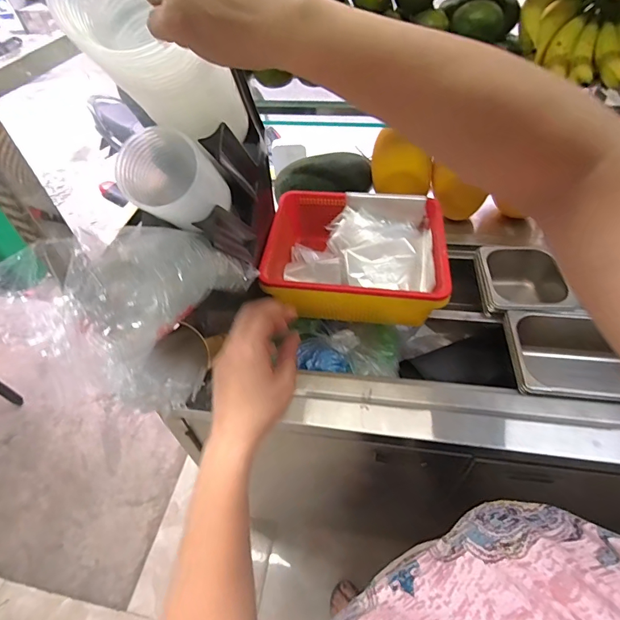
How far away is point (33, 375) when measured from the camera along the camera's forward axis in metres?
1.60

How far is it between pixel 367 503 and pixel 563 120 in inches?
51.16

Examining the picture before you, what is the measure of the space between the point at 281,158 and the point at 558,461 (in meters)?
0.93

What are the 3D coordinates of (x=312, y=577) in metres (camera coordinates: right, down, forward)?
(0.010, 0.815, 1.247)

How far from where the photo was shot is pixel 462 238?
2.928ft

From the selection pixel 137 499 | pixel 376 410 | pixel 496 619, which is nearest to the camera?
pixel 496 619

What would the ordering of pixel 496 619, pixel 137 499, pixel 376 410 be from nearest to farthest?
pixel 496 619
pixel 376 410
pixel 137 499

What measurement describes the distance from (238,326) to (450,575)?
0.23 m

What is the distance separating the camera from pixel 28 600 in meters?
1.26

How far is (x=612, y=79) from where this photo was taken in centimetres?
59.3

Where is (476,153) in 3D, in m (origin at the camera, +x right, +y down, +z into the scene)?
(0.101, -0.095, 0.226)

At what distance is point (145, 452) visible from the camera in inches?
60.98

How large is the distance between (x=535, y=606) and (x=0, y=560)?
1.75 m

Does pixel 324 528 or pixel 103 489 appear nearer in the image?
pixel 324 528

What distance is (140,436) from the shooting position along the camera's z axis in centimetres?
157.4

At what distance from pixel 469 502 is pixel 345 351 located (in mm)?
726

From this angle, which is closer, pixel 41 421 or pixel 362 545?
pixel 362 545

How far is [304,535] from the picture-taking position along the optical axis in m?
1.28

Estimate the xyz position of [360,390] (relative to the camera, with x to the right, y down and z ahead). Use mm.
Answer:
(85, 131, 653)

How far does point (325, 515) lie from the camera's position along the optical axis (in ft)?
4.24

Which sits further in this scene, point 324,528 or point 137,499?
point 137,499

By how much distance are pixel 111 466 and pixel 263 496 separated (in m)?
0.63

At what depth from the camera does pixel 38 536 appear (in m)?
1.38
